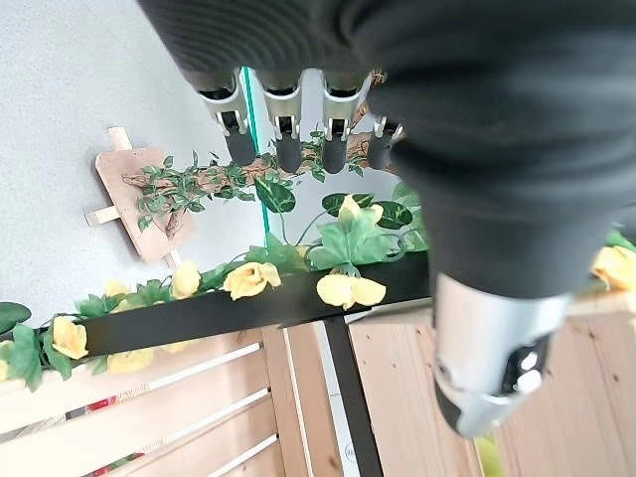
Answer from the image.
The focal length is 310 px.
Depth estimate for the surface at (514, 322), please. [millimeters] Just the number.
61
How far does the surface at (602, 313) lie from the point of view of this shot, in millimeters? Just the number.
98
From the camera's point of view, which is nearer: the surface at (227, 443) or the surface at (201, 190)?
surface at (227, 443)
Which one is farther, camera-wise: the surface at (523, 409) or the surface at (82, 205)?
surface at (82, 205)
In this picture, how far from the camera is the surface at (621, 382), in millimeters? Just the number.
89
dist the surface at (82, 205) to the surface at (514, 322), in millimeters? Just the number.
1041
